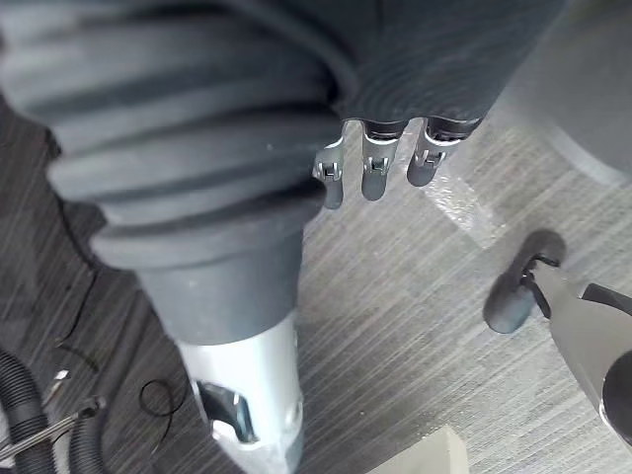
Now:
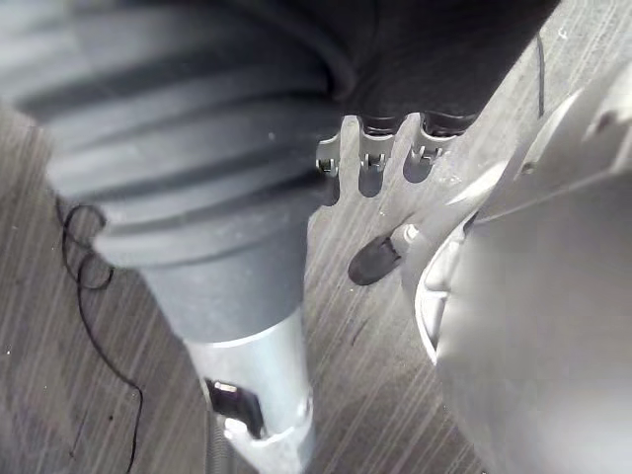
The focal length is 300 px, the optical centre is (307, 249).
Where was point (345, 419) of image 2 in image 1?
hidden
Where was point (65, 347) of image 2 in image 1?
[38, 216]
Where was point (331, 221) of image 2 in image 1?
hidden
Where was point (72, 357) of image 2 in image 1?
[43, 227]
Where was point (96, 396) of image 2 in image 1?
[59, 266]
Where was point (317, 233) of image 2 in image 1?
hidden
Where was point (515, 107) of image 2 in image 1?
hidden
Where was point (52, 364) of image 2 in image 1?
[25, 228]
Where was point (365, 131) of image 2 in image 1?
on the gripper
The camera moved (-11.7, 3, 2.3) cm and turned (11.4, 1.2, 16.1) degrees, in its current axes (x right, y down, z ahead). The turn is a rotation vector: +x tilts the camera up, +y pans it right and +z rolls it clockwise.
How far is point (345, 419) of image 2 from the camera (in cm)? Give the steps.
Same point in image 1: hidden, so can't triangulate
Depth by eye ≈ 61.7 cm
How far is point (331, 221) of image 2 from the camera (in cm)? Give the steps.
Same point in image 1: hidden, so can't triangulate
Depth by eye ≈ 58.6 cm
